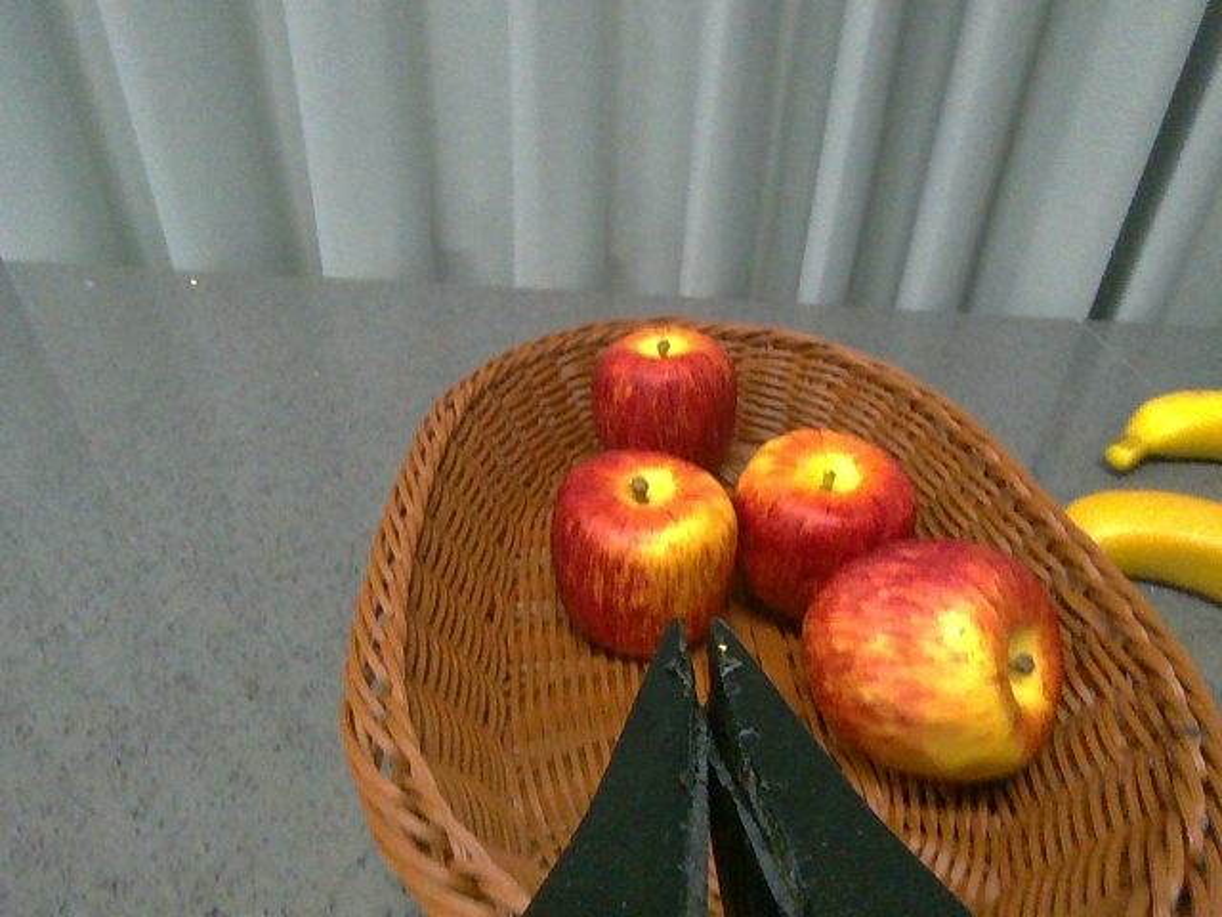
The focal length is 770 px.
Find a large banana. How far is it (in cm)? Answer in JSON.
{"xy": [1177, 425], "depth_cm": 42.6}
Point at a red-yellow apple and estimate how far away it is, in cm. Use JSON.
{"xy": [821, 495], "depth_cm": 26.5}
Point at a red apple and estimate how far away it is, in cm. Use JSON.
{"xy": [930, 639], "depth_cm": 21.0}
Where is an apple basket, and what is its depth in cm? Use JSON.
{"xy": [482, 717], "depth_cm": 24.4}
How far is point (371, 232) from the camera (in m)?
0.640
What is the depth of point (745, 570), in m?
0.287
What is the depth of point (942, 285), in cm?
63.0
